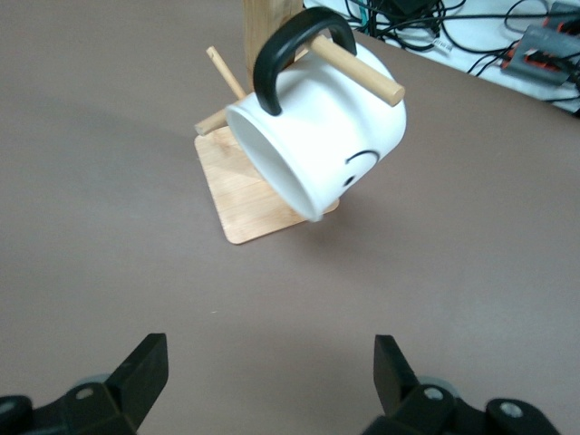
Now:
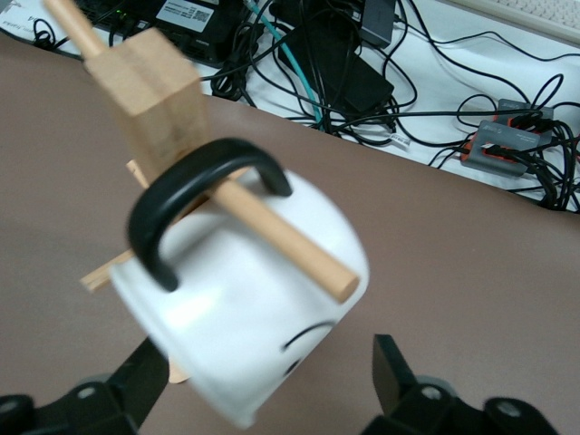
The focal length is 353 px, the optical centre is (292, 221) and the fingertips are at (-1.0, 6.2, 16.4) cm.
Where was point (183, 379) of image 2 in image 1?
[241, 242]
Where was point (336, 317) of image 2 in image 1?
[380, 149]
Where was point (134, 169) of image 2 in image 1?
[213, 55]
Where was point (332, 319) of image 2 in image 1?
[377, 150]
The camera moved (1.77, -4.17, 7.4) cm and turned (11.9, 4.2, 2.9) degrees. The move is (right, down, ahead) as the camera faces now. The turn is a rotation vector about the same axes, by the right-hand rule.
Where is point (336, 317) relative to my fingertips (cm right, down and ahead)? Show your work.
Match in image 1: (380, 149)
Lens distortion: small
Corrected for the turn = (380, 149) rotated by (-11.9, -4.2, -2.9) degrees = (350, 220)
Shift in y = 220 - 317 = -97 px
Pixels from centre = 220 - 221 = -1 px
Depth = (focal length * move down - pixels from centre * move ahead) / shift = (353 * (-4.17) - (-1) * 7.4) / (-97) = (-1472.01 - (-7.4)) / (-97) = -1464.61 / (-97) = 15.1 cm
Right of the camera = (x - centre x) * depth / focal length = (336 - 292) * 15.1 / 353 = 1.9 cm
Down from the camera = (y - centre y) * depth / focal length = (317 - 221) * 15.1 / 353 = 4.1 cm
Offset = (right, down, depth) - fingertips = (1.9, 4.1, 15.1) - (-1.0, 6.2, 16.4) = (2.9, -2.1, -1.3) cm
Would the fingertips close on that exact spot? no
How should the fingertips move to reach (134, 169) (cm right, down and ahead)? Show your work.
Match in image 1: (213, 55)
Lens distortion: small
Corrected for the turn = (213, 55) rotated by (-11.9, -4.2, -2.9) degrees = (186, 140)
Shift in x = 186 - 134 = 52 px
Pixels from centre = 186 - 292 = -106 px
Depth = (focal length * move right - pixels from centre * move ahead) / shift = (353 * 1.77 - (-106) * 7.4) / 52 = (624.81 - (-784.4)) / 52 = 1409.21 / 52 = 27.1 cm
Right of the camera ≈ -12.3 cm
Down from the camera ≈ -4.0 cm
Offset = (right, down, depth) - fingertips = (-12.3, -4.0, 27.1) - (-1.0, 6.2, 16.4) = (-11.3, -10.2, 10.7) cm
Would the fingertips close on that exact spot? no
